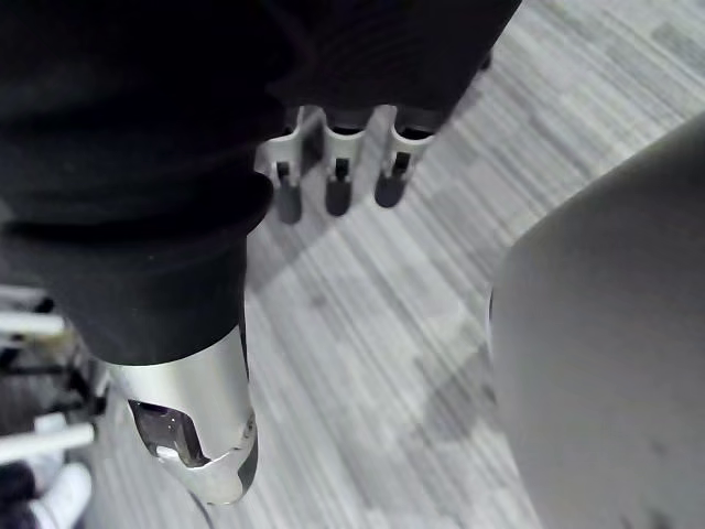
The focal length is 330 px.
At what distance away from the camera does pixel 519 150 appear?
1.636ft

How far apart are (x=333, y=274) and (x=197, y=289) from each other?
54.5 centimetres

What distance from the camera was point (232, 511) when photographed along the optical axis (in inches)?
24.78

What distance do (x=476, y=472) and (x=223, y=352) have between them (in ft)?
1.660

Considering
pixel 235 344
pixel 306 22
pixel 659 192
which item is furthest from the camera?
pixel 659 192

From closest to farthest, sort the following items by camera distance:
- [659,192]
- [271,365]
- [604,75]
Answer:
1. [659,192]
2. [604,75]
3. [271,365]

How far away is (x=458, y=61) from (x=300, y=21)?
1.44 inches

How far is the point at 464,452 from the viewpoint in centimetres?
47.1

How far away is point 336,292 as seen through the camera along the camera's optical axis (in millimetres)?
600

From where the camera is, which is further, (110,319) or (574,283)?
(574,283)

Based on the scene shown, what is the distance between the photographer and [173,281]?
0.195 feet

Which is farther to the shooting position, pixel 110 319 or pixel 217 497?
pixel 217 497

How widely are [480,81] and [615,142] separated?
0.719ft

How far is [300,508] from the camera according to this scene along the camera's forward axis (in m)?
0.572

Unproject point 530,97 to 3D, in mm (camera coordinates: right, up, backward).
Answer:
(283, 272, -503)

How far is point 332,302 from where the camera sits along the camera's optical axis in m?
0.600

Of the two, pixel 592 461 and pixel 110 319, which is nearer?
pixel 110 319

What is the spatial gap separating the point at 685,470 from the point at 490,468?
16.98 inches

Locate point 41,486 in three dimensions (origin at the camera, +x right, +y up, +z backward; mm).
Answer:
(-769, -534, -823)

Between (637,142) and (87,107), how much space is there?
60.3 centimetres

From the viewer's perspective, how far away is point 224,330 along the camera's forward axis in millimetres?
74

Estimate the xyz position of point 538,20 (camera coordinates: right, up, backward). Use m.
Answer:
(0.304, 0.402, -0.515)

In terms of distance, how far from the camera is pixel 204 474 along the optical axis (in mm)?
85
